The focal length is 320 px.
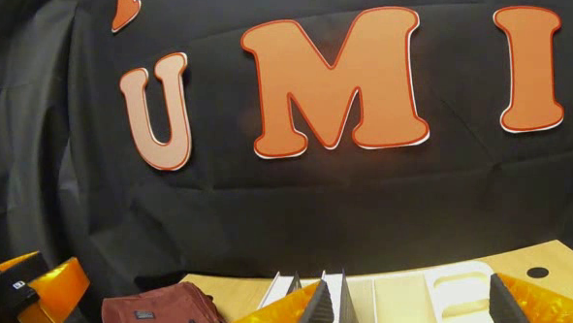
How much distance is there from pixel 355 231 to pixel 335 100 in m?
0.335

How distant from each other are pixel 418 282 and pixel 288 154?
37.8 cm

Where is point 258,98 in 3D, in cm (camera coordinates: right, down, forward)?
(-6.4, -14.6, 64.3)

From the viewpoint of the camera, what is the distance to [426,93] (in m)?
0.524

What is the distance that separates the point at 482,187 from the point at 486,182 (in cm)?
1.5

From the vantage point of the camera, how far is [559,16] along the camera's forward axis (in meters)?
0.378

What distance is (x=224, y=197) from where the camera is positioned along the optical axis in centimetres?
75.0

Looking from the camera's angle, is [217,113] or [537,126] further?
[217,113]

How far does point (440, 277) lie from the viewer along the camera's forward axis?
1.295ft

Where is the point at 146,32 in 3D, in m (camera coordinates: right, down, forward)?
(-0.399, -0.354, 0.693)

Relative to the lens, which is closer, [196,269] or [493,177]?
[493,177]

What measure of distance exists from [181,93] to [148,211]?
0.403m

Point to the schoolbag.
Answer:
(155, 318)

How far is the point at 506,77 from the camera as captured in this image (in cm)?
46.2

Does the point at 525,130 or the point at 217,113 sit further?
the point at 217,113

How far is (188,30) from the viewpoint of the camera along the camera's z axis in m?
0.648

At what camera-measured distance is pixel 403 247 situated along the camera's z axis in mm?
667

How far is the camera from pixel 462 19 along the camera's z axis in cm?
45.5
